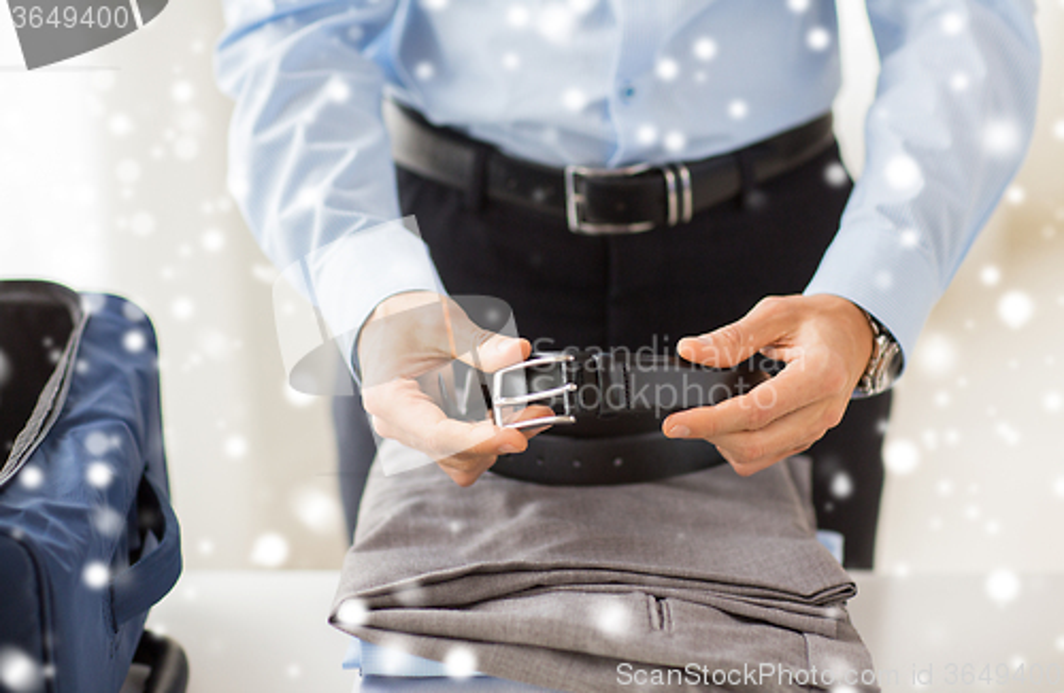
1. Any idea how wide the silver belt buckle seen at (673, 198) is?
5.3 centimetres.
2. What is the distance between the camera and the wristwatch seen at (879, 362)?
78.4 centimetres.
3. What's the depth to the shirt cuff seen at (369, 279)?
78.4 centimetres.
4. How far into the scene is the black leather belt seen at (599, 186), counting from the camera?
87.4 centimetres.
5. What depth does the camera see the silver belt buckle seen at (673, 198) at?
88.0 centimetres.
